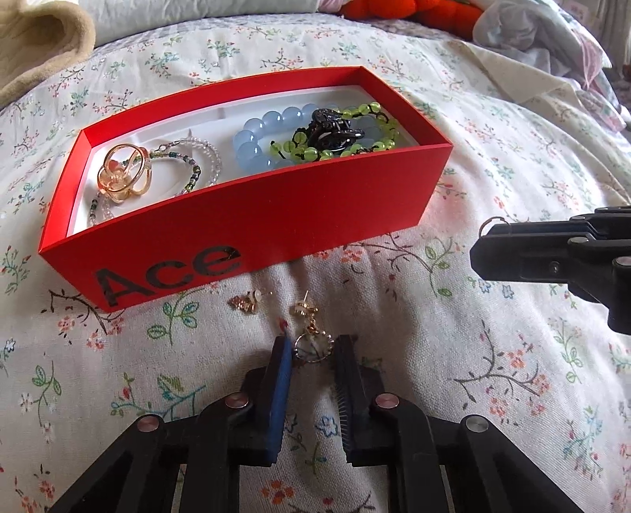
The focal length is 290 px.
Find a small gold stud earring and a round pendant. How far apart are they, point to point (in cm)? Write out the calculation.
Small gold stud earring: pixel (247, 303), depth ≈ 13.0 cm
Round pendant: pixel (311, 336), depth ≈ 12.3 cm
Gap across the image ≈ 3.2 cm
Depth gap = 13.0 − 12.3 = 0.7 cm
Straight-line distance = √(gap across the image² + depth gap²) = √(3.2² + 0.7²) = 3.3 cm
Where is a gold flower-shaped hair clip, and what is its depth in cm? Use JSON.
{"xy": [125, 173], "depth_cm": 12.1}
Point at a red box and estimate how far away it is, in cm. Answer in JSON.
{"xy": [252, 221], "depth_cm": 10.8}
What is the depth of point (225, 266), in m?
0.126
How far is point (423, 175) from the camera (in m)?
0.120
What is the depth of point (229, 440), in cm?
6.3
